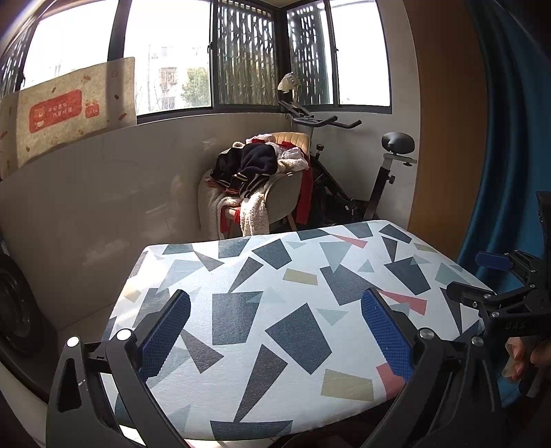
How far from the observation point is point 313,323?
383 mm

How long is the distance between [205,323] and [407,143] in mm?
1220

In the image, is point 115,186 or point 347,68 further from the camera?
point 347,68

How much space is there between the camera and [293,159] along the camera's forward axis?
106.4cm

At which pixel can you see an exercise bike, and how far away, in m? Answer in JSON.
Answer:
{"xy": [376, 192], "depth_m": 1.142}

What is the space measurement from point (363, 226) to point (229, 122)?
1.114 meters

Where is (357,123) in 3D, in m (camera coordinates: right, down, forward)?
(0.563, -0.719, 1.233)

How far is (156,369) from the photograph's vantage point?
2.64 inches

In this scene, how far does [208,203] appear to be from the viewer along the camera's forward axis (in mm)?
1203

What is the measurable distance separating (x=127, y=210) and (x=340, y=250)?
3.670 ft

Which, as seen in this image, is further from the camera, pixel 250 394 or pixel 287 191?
pixel 287 191

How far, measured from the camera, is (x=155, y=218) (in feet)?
3.763

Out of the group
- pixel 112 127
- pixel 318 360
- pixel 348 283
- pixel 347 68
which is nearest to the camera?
pixel 318 360

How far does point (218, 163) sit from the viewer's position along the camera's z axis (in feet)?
3.788

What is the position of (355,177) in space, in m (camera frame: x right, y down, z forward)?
(0.604, -0.388, 1.463)

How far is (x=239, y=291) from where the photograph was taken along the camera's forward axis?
1.571 ft

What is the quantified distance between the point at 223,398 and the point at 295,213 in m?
1.088

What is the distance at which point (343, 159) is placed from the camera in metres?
1.486

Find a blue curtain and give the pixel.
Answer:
(510, 138)
